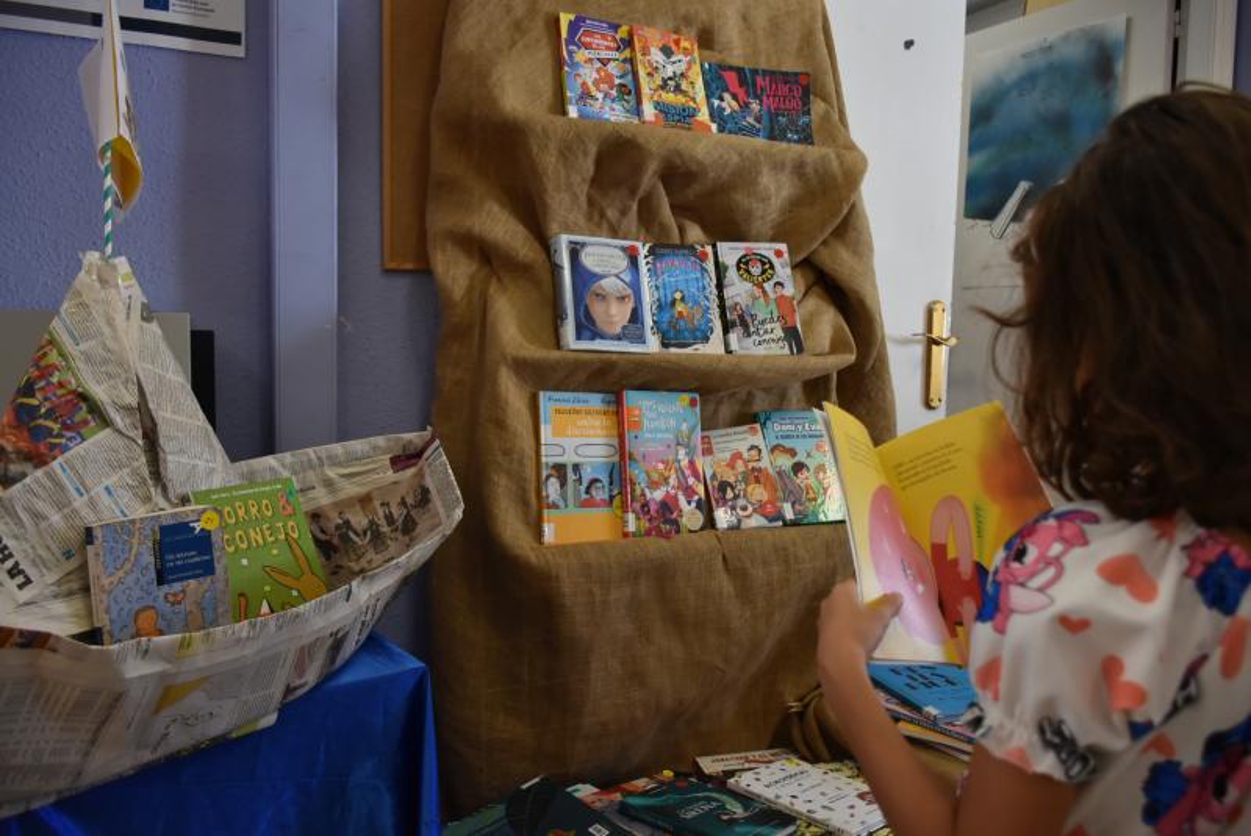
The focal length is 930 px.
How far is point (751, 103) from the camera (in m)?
1.57
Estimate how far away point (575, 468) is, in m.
1.37
